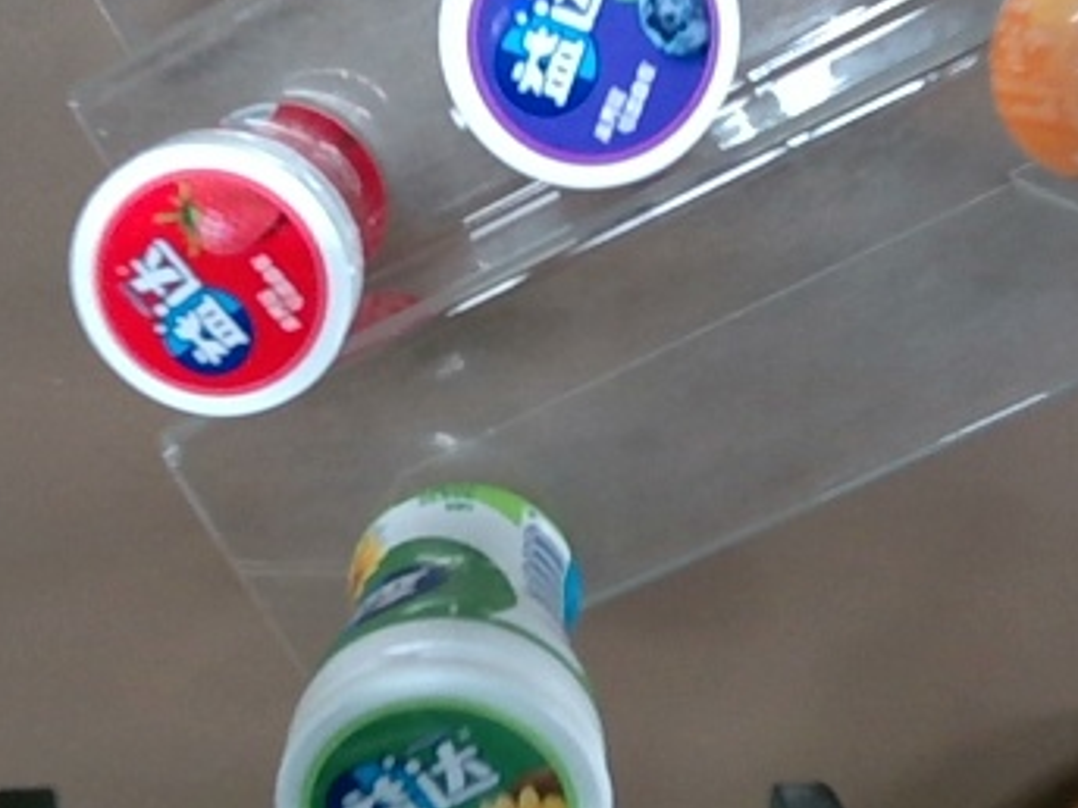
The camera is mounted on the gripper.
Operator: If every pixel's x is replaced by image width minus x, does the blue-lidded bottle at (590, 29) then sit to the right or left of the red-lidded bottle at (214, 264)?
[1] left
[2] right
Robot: 1
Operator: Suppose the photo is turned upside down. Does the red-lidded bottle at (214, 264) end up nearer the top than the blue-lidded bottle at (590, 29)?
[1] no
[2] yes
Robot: 2
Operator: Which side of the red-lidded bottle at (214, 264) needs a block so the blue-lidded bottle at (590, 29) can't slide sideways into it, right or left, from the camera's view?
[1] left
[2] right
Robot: 2
